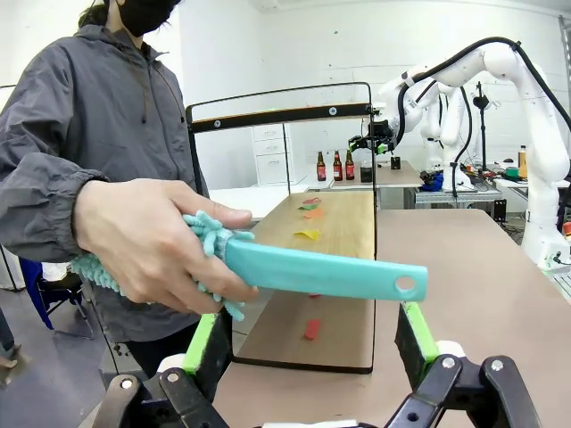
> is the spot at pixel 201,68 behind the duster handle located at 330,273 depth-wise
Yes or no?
yes
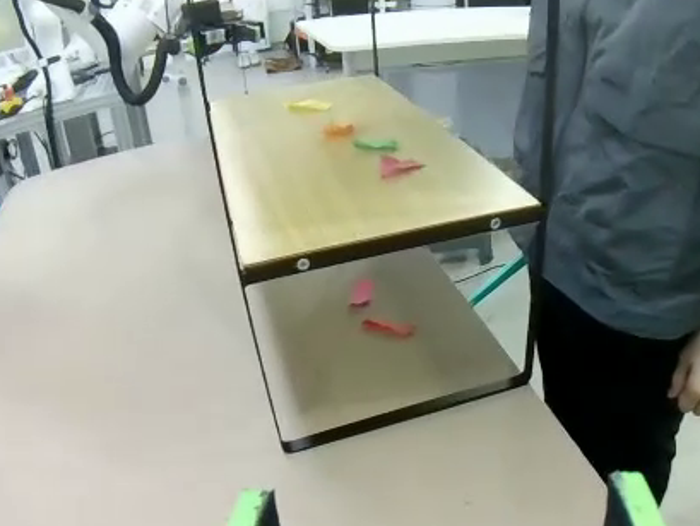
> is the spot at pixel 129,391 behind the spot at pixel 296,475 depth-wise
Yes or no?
yes
